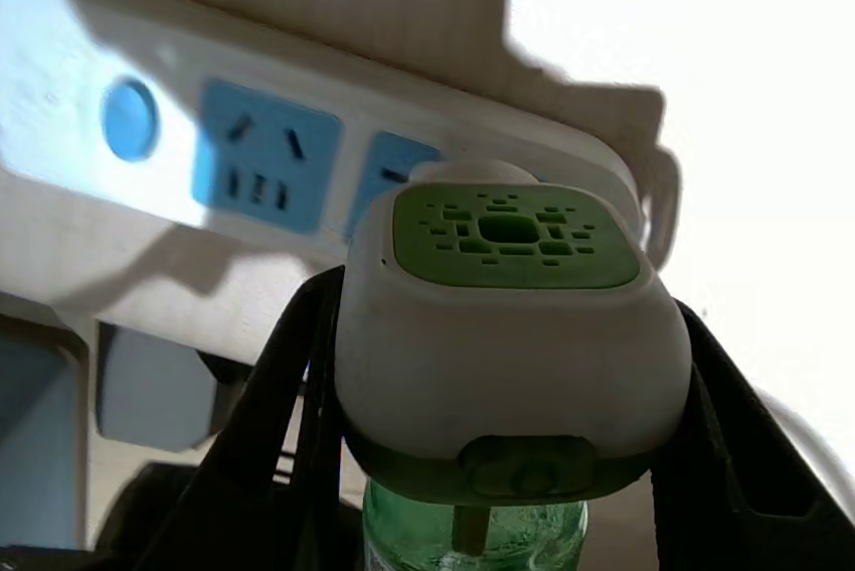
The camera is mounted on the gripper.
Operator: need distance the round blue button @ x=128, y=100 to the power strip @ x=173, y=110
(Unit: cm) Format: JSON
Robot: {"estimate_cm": 1.2}
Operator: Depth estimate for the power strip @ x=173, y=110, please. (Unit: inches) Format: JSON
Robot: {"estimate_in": 6.8}
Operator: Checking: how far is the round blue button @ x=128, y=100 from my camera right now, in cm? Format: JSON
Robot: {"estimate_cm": 17.1}
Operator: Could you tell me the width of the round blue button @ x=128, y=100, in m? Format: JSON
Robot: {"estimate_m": 0.016}
